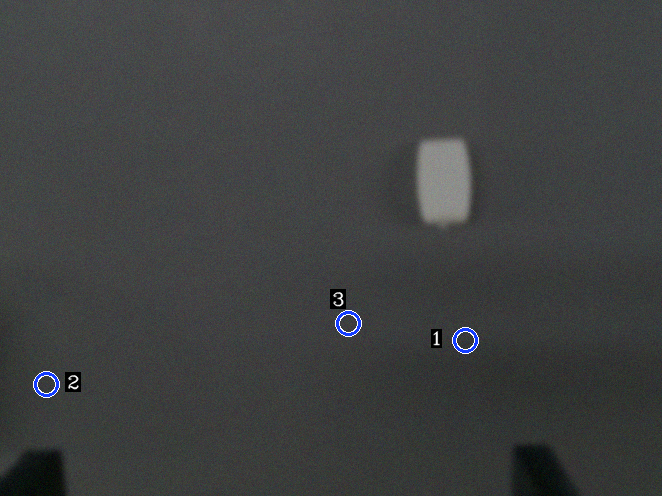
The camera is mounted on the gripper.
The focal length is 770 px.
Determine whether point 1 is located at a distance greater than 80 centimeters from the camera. No
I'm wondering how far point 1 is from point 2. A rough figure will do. The distance is about 34 centimeters.
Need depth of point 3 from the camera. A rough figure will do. Roughly 61 centimeters from the viewpoint.
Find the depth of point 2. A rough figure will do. Roughly 63 centimeters.
